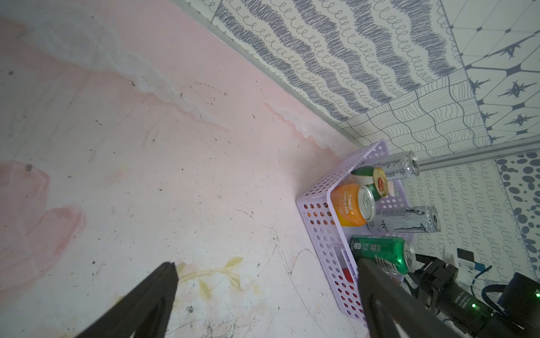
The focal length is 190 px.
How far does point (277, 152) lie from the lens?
372mm

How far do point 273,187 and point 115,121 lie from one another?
243 millimetres

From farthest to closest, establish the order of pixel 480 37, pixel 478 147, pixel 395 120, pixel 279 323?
pixel 478 147 > pixel 395 120 > pixel 480 37 > pixel 279 323

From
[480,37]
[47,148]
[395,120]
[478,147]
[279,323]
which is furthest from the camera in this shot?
[478,147]

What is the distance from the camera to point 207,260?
24.8 centimetres

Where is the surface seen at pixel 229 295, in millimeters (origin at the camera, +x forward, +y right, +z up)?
(253, -50, -163)

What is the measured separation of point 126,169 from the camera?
0.216 meters

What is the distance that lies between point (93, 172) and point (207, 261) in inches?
6.29

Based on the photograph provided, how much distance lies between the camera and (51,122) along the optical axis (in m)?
0.186

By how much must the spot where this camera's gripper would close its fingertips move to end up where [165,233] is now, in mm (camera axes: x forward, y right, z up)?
(130, -120, -26)

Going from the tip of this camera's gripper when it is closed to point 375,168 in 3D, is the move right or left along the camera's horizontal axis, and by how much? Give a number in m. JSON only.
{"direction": "right", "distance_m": 0.208}

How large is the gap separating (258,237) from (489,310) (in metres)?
0.406

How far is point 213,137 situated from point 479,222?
2.614 ft

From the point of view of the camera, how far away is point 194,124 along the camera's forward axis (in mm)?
278

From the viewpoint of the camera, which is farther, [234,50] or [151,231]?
[234,50]

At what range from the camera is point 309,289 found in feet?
1.124

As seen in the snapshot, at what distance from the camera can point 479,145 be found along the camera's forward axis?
58.1cm

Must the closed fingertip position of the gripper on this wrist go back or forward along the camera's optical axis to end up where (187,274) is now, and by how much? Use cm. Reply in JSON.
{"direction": "forward", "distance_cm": 13.4}

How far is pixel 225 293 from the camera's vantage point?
251 millimetres

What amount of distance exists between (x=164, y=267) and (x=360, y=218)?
0.294m

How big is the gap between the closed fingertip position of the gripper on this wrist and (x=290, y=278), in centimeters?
26.4

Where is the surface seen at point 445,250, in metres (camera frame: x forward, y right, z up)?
(0.606, 0.575, -0.256)

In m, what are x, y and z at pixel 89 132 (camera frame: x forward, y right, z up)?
(0.203, -0.190, 0.032)

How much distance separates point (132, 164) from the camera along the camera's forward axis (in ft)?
0.725

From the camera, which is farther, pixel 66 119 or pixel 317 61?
pixel 317 61

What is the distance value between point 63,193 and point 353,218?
36.1 cm
